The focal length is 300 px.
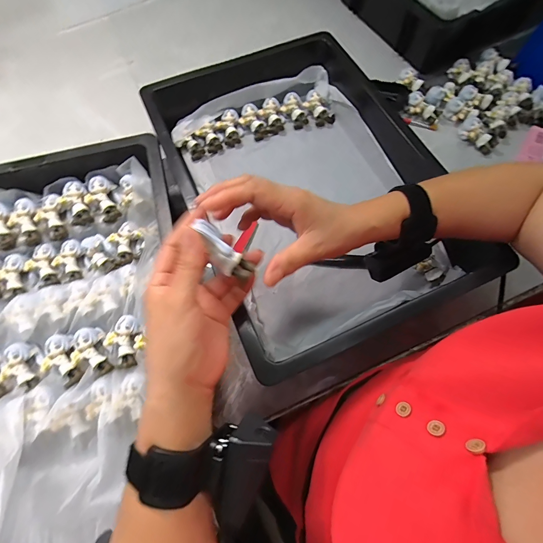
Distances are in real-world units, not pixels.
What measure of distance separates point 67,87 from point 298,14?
1.508 feet

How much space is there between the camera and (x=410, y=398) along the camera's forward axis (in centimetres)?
24.2

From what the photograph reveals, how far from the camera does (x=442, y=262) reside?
41.0cm

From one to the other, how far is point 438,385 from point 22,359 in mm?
435

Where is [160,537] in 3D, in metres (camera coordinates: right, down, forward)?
(-0.069, 0.166, 0.188)

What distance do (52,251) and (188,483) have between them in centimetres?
36.0

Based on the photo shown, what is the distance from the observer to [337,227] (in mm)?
263

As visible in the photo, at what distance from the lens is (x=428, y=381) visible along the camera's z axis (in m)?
0.243

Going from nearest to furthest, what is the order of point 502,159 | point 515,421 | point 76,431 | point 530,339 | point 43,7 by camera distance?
point 515,421 → point 530,339 → point 76,431 → point 502,159 → point 43,7

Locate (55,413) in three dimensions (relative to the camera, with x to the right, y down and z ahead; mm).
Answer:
(-231, 152, 321)

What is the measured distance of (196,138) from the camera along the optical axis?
0.488 meters

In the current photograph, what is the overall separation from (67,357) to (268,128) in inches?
17.20

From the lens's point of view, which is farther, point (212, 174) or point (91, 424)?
point (212, 174)

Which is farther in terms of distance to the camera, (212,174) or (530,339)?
(212,174)

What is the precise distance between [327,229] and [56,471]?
1.215 feet

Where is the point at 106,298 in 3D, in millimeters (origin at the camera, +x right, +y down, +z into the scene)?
(-208, 34, 380)

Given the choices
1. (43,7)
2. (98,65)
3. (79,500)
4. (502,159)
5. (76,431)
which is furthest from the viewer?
(43,7)

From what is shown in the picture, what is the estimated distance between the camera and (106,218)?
413 mm

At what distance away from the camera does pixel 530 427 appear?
18.3 centimetres

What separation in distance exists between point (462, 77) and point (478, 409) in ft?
1.710

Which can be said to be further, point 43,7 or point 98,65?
point 43,7

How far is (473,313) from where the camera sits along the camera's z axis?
1.309 ft

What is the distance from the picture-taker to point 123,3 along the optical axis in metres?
0.641
